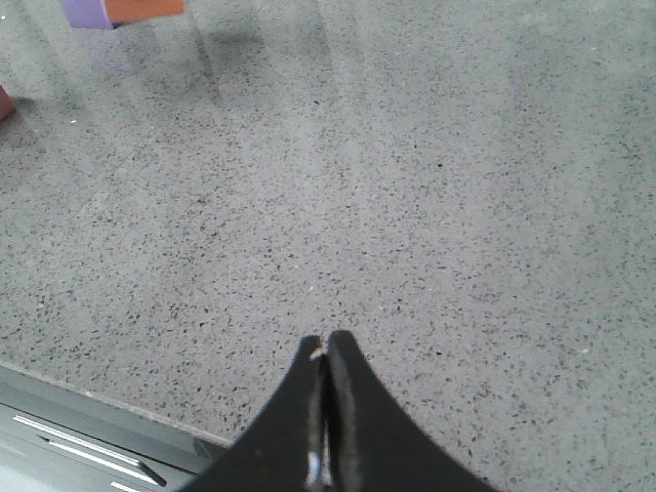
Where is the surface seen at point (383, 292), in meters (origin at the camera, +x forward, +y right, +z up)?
(0.287, 0.034, -0.033)

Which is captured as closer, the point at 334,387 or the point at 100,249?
the point at 334,387

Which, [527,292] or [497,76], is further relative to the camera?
[497,76]

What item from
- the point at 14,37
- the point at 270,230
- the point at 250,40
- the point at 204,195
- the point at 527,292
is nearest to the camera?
the point at 527,292

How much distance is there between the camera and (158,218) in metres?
0.349

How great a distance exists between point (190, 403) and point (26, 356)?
10.5 centimetres

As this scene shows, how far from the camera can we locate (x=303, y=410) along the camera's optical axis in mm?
81

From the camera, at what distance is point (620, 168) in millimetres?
330

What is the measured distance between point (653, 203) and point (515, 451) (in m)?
0.182

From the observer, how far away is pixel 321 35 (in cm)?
49.5

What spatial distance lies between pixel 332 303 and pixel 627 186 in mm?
201

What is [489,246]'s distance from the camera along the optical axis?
30.0 centimetres

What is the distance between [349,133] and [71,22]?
397 mm

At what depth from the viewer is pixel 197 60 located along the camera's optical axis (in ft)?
1.602

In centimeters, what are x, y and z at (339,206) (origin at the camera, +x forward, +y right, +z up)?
(33.7, 1.0, 1.8)

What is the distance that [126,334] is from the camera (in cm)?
28.8

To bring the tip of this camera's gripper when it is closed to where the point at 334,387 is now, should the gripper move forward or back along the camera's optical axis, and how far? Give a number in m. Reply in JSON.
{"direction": "back", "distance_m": 0.026}

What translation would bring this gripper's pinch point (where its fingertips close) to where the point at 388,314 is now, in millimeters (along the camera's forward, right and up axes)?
(161, 32, -12)

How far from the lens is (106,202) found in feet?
1.200

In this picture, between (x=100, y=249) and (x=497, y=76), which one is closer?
(x=100, y=249)

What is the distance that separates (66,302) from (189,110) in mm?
198

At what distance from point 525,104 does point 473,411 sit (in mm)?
249

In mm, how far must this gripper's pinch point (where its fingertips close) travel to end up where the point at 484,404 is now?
150

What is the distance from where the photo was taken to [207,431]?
0.808 ft

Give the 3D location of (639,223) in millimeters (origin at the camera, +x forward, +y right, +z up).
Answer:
(299, 184, 6)

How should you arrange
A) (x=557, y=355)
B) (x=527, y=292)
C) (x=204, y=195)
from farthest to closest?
1. (x=204, y=195)
2. (x=527, y=292)
3. (x=557, y=355)

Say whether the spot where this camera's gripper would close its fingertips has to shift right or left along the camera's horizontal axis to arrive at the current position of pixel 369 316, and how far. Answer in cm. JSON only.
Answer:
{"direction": "right", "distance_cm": 2.2}
